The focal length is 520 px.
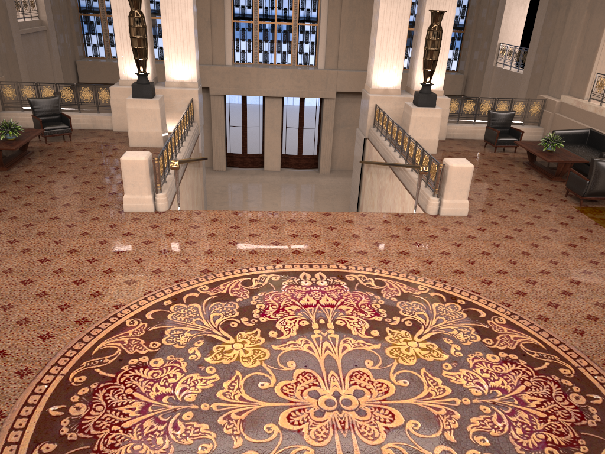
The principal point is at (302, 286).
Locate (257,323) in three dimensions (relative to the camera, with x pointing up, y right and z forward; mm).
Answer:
(-378, -463, 5338)

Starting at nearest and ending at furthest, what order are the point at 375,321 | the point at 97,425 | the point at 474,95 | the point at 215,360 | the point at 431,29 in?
the point at 97,425
the point at 215,360
the point at 375,321
the point at 431,29
the point at 474,95

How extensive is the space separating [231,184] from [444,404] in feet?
49.7

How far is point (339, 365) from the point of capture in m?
4.80

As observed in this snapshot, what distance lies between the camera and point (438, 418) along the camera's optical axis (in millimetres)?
4239

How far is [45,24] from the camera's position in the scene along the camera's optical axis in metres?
15.3

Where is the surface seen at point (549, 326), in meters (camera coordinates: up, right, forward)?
(-0.42, 2.63, 5.53)

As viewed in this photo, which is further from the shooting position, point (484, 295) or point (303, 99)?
point (303, 99)

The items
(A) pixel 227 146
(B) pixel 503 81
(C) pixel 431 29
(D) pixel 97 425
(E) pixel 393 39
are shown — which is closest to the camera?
(D) pixel 97 425

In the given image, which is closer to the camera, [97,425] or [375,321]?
[97,425]

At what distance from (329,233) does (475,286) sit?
2.20 meters

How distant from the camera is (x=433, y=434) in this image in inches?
161

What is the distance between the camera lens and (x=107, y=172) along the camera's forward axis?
9.37 meters

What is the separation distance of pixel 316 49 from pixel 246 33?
252 centimetres

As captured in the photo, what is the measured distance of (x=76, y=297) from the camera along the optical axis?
5.62 m

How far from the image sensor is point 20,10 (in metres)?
15.0

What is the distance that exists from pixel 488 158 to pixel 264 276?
7.42m

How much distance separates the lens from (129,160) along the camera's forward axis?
7450 mm

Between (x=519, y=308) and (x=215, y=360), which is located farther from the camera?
(x=519, y=308)

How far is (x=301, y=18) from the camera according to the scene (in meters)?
18.0

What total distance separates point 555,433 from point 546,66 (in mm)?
12547

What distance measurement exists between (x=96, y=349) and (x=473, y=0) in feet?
60.5

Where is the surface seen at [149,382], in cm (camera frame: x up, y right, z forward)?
(-82, -132, 448)
